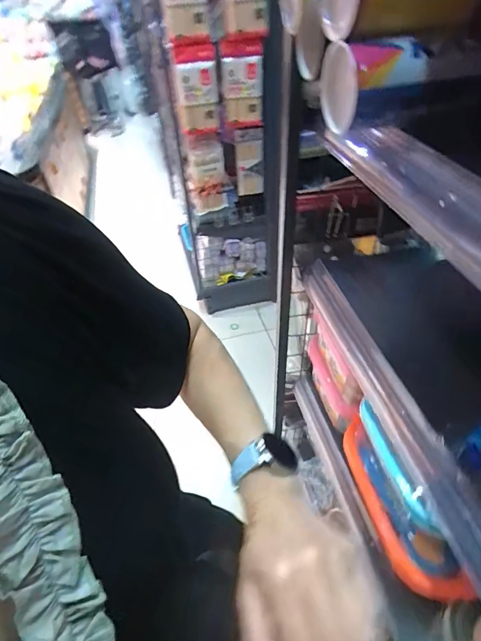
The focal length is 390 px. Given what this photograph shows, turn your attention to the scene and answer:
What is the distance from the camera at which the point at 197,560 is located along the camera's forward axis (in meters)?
0.334

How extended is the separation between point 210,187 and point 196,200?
15.4 centimetres

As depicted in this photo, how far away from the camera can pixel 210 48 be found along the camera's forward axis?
124.0 cm

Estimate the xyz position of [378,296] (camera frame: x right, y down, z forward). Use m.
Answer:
(0.217, -0.038, 0.615)

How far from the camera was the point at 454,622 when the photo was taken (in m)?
0.467

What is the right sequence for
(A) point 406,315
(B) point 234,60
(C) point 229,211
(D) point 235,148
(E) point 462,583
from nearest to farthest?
(E) point 462,583 → (A) point 406,315 → (B) point 234,60 → (D) point 235,148 → (C) point 229,211

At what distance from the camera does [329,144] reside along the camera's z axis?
47.4 cm

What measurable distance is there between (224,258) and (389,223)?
1131mm

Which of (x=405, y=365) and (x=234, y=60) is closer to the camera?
(x=405, y=365)

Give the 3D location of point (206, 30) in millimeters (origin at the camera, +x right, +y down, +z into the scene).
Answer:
(-102, -864, 1164)

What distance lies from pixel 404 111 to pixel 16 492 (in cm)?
39.0

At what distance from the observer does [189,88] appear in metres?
1.224

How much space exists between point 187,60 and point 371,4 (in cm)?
98.9

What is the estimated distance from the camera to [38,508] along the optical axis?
0.182 metres

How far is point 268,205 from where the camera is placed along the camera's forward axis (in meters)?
1.631

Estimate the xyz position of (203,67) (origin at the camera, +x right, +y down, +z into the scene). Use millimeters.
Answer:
(-111, -764, 1178)

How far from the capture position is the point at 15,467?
0.577 feet

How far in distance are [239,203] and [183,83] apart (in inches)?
20.32

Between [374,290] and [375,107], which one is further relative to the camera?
[374,290]

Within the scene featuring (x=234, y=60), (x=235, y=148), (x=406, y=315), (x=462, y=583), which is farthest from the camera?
(x=235, y=148)

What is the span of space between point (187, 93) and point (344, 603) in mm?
1353

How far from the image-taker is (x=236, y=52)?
1.201 metres

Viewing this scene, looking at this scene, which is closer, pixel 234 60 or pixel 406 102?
pixel 406 102
